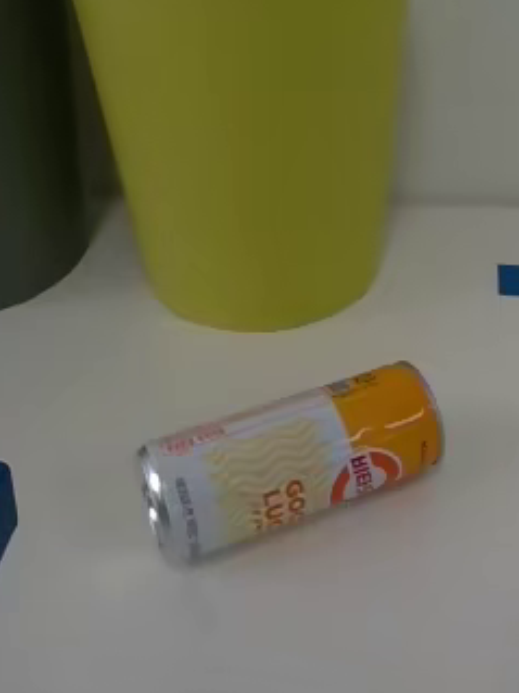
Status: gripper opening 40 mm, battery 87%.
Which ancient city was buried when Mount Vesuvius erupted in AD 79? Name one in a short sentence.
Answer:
Pompeii was buried by the eruption of Mount Vesuvius in AD 79.
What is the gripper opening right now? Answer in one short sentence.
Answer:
The gripper opening is 40 mm.
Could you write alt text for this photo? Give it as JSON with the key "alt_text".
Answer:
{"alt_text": "An orange and white drink can lying on its side on a white surface, in front of a yellow-green container and a dark one."}
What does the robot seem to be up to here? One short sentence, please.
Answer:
It seems to be getting ready to pick up the item lying on the white surface, perhaps to put it in a bin.
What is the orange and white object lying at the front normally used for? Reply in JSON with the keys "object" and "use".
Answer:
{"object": "drink can", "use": "holding a beverage for someone to drink"}
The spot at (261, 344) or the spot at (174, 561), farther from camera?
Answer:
spot at (261, 344)
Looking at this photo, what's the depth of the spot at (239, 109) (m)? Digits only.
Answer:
0.427
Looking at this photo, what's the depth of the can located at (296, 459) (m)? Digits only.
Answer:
0.376
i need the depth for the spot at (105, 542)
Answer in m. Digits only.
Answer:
0.405
